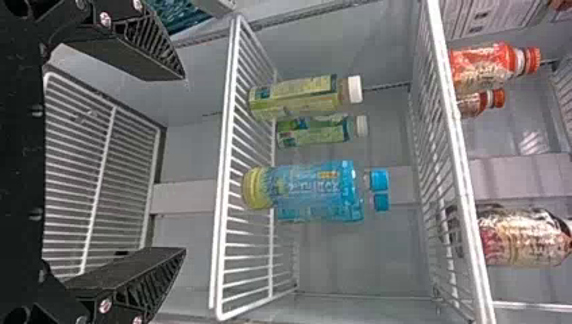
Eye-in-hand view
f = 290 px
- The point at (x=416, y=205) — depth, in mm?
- Approx. 639 millimeters
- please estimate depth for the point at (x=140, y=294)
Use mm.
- Approx. 129 millimeters
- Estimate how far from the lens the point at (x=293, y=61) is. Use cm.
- Approx. 60.1 centimeters
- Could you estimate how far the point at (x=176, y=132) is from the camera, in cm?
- Approx. 90.8 centimeters
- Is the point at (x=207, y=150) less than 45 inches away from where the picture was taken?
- Yes
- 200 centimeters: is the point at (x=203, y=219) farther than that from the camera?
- No
